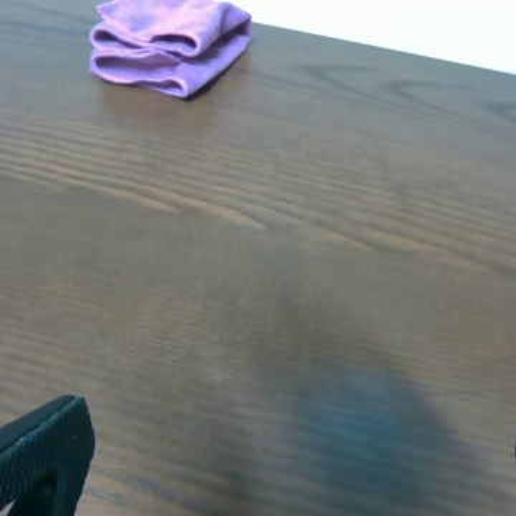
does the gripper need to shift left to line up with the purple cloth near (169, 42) yes
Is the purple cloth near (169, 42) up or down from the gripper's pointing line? up
